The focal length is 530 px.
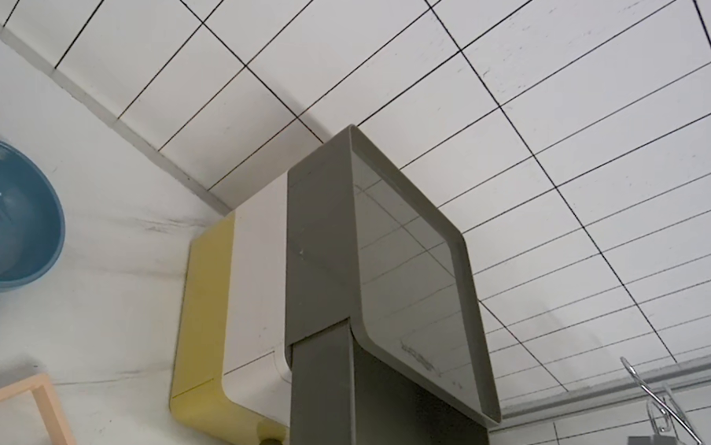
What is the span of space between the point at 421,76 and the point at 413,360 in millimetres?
291

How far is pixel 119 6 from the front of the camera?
0.492 meters

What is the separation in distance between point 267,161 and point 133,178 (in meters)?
0.158

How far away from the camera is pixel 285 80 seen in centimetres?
56.2

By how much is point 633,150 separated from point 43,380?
24.13 inches

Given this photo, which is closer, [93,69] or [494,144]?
[93,69]

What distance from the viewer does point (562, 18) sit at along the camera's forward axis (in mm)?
547

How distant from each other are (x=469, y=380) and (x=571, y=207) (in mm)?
314

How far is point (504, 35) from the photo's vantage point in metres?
0.553

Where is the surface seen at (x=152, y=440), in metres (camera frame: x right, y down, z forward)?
(-0.174, 0.178, 0.420)

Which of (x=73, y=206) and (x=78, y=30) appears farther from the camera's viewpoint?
(x=78, y=30)

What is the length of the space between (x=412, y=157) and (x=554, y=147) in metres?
0.141

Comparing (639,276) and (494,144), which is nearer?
(494,144)

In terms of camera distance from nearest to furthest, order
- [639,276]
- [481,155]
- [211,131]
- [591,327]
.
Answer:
1. [211,131]
2. [481,155]
3. [639,276]
4. [591,327]

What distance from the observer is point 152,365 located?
454mm

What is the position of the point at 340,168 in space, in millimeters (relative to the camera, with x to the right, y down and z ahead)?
(-17, -40, 459)

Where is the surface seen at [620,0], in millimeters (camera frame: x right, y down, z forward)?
(210, -170, 541)

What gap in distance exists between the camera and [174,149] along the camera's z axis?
0.602 metres

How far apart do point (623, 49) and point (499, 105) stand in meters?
0.104

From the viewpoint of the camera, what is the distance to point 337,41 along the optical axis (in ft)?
1.769

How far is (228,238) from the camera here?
51.7 cm

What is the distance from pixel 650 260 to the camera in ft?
2.519

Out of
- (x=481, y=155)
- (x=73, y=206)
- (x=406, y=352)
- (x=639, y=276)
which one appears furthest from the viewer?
(x=639, y=276)
